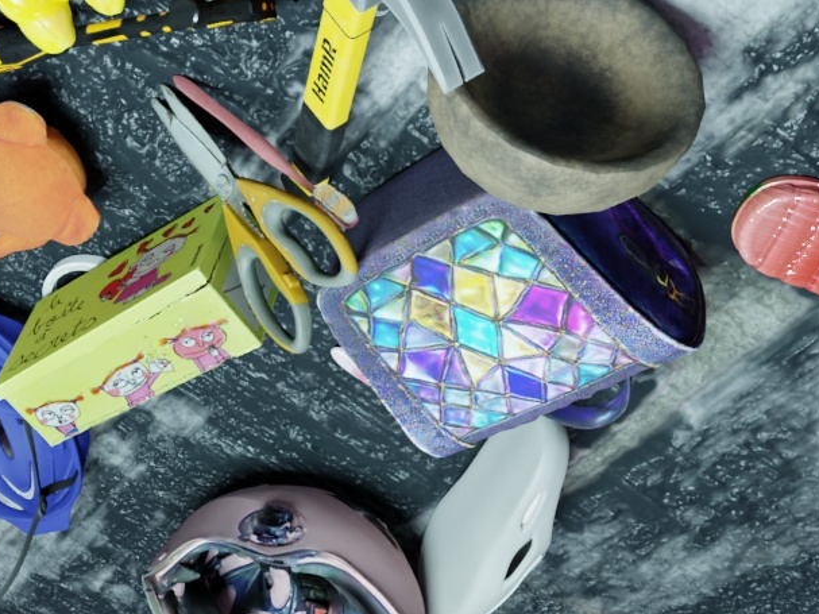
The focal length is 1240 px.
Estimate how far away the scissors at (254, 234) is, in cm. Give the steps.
Edge pixels: (176, 78), (305, 351)
Physical size across the line of sight ≈ 21.4 cm
Size in pixels = √((305 − 176)² + (351 − 78)²) = 302 px
Depth = focal length × physical size / size in pixels = 1240 × 21.4 / 302 = 87.9 cm
